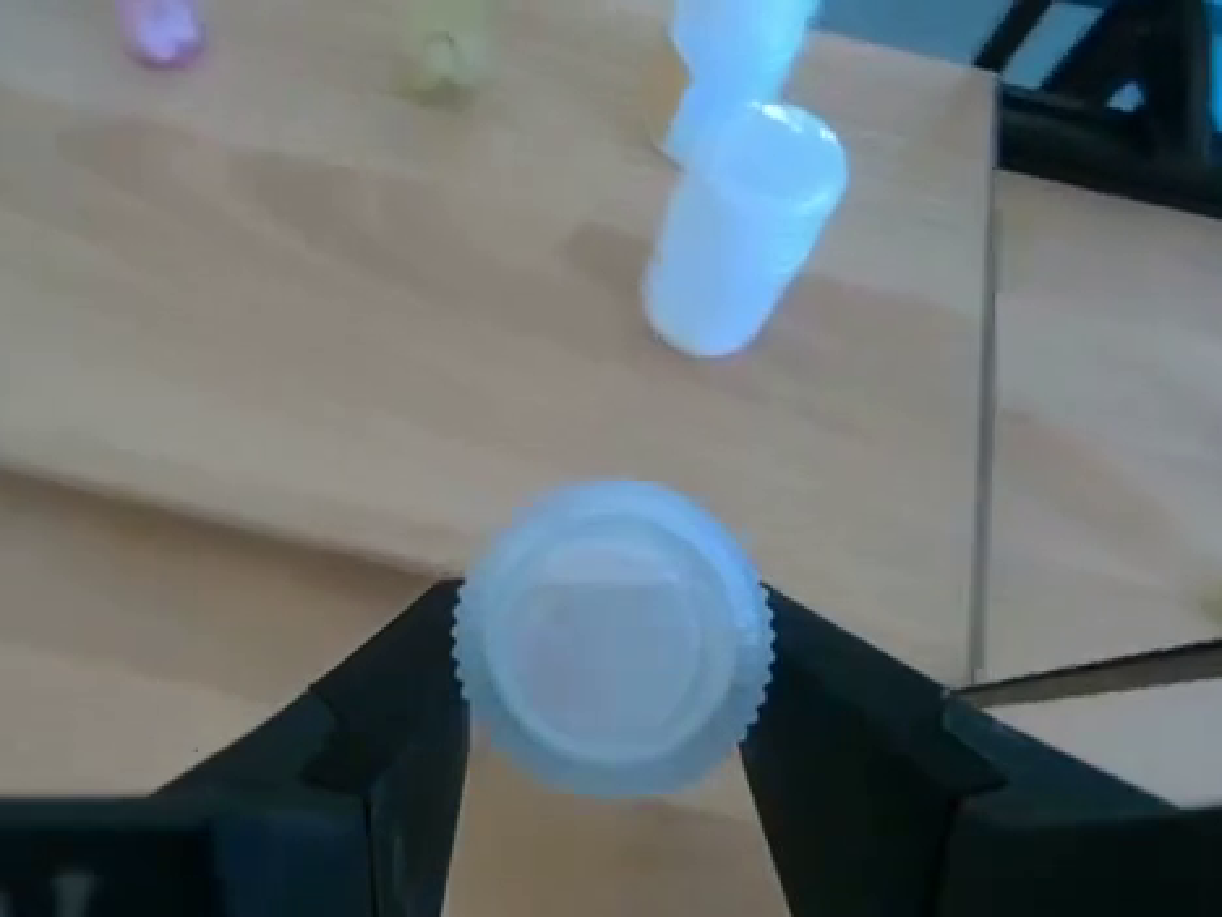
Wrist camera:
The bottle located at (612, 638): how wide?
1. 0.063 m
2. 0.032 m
2. 0.032 m

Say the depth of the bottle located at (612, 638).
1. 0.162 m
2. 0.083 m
2. 0.083 m

